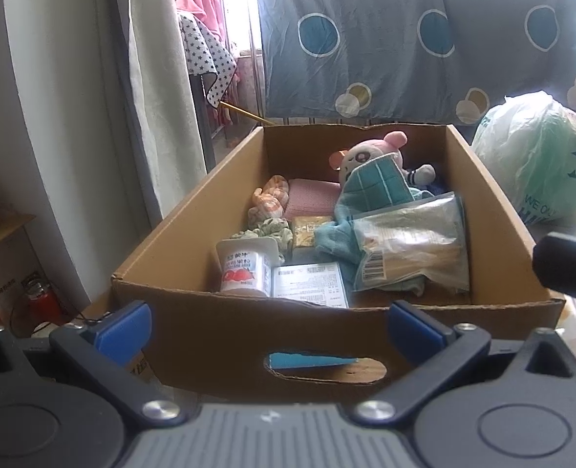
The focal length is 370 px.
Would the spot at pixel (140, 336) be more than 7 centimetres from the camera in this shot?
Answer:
yes
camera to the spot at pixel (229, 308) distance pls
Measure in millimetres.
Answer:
The camera is 201 millimetres from the spot at pixel (229, 308).
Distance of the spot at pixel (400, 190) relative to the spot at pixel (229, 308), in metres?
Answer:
Roughly 0.271 metres.
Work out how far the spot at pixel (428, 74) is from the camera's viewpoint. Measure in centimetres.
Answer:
About 139.8 centimetres.
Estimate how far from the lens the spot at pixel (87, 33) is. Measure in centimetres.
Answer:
That's 67.5 centimetres.
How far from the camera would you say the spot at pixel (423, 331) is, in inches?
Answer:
Maybe 4.1 inches.
